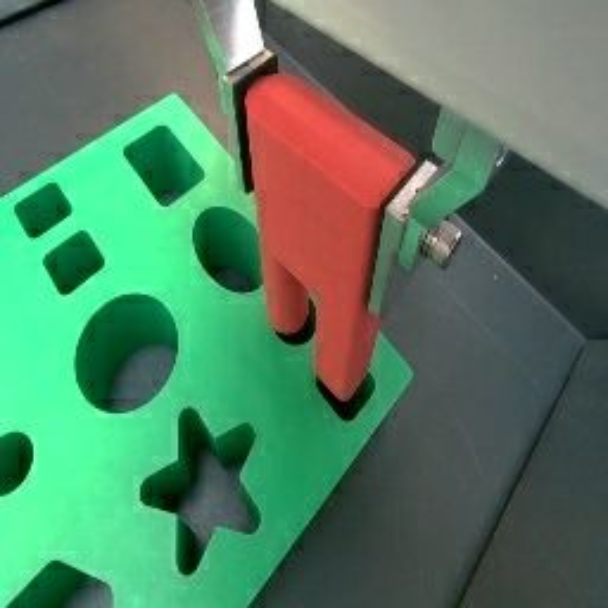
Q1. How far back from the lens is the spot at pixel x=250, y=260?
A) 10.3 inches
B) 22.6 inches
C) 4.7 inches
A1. A) 10.3 inches

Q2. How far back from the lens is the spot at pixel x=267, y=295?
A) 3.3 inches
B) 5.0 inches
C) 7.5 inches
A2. C) 7.5 inches

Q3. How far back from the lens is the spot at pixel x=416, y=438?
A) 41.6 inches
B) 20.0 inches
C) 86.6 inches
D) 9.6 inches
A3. D) 9.6 inches

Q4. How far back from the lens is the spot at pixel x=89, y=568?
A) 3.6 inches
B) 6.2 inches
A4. B) 6.2 inches

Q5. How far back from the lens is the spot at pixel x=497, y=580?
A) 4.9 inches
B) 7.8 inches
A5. B) 7.8 inches

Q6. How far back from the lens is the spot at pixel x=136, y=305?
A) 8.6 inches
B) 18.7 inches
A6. A) 8.6 inches

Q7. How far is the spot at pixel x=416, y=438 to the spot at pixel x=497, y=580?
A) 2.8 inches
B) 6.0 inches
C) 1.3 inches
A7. A) 2.8 inches

